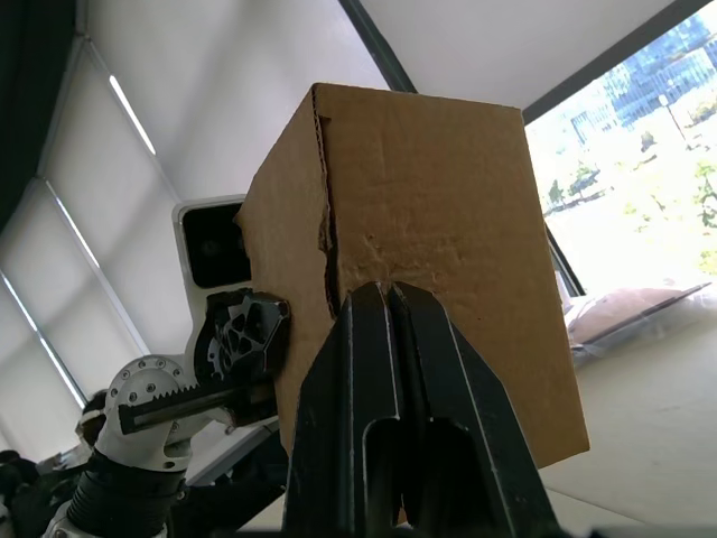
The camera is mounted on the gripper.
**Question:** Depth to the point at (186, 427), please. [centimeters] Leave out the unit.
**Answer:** 25.5

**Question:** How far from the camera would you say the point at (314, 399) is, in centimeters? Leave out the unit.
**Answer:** 6.5

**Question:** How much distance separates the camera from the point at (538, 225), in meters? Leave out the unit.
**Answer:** 0.131

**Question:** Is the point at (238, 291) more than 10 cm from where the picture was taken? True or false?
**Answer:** true

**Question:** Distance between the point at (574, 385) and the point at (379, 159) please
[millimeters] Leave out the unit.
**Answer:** 86

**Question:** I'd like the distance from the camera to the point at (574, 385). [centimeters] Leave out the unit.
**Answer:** 12.7

